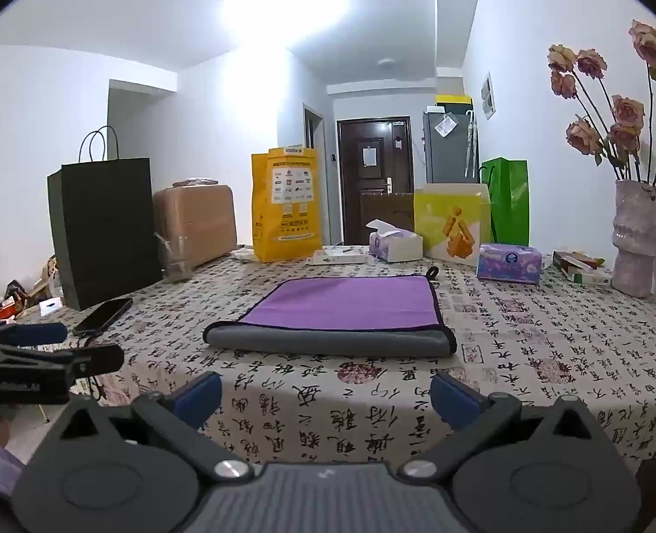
further back: pixel (213,38) or pixel (334,293) - Pixel (213,38).
further back: pixel (447,402) or pixel (591,325) - Pixel (591,325).
further back: pixel (211,216) or pixel (581,328) - Pixel (211,216).
distance camera to pixel (480,101) - 2499mm.
point-to-point distance pixel (591,325)–pixel (213,38) - 3703mm.
